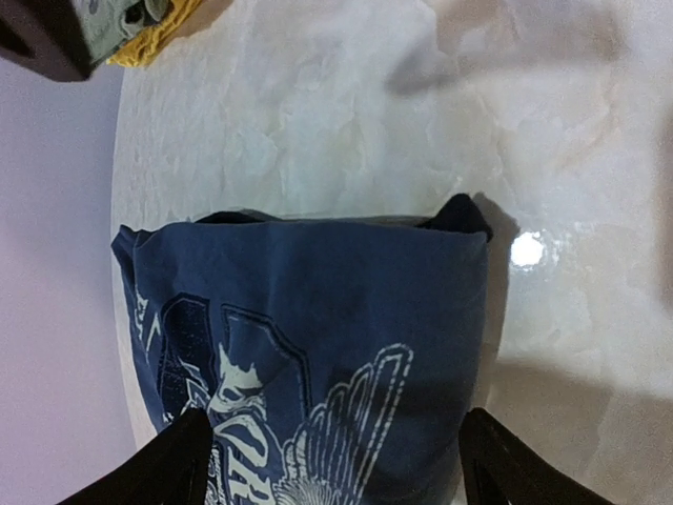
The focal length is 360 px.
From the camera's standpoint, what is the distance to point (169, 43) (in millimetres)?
289

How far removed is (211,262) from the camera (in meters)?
0.166

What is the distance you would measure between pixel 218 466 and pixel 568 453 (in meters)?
0.186

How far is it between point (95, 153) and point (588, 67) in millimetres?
578

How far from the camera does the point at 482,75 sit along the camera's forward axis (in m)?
0.101

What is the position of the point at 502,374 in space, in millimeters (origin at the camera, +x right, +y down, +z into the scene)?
(55, 41, 103)

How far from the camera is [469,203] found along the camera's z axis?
100mm

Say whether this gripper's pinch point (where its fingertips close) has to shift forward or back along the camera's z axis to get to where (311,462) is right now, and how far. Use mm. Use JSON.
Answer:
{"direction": "forward", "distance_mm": 34}

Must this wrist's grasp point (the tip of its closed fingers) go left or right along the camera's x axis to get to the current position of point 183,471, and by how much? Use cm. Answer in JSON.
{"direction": "left", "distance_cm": 3.9}

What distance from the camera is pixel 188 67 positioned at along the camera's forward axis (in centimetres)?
25.2

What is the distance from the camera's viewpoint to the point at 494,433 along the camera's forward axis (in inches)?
2.92

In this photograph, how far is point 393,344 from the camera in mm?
96

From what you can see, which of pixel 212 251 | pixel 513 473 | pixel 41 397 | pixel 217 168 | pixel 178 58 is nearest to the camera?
pixel 513 473

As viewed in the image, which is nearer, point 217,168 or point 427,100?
point 427,100

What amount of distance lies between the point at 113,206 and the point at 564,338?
0.539 metres

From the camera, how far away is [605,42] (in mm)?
72

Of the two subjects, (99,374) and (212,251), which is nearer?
(212,251)

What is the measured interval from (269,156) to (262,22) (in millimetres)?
87

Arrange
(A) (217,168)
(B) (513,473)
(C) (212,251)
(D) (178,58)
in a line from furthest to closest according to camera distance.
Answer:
(D) (178,58), (A) (217,168), (C) (212,251), (B) (513,473)

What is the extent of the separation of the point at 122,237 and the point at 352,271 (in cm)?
19.5

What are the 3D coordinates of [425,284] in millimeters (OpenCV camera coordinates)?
(24, 10, 91)

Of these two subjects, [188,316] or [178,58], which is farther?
[178,58]

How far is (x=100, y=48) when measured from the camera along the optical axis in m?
0.262

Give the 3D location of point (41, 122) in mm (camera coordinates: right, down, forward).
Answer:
(-421, -179, 374)

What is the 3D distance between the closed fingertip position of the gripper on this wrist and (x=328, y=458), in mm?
39

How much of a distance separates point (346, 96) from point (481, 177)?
0.069 meters

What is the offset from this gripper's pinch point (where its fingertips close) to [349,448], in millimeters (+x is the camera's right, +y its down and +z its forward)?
(5, 17, 17)
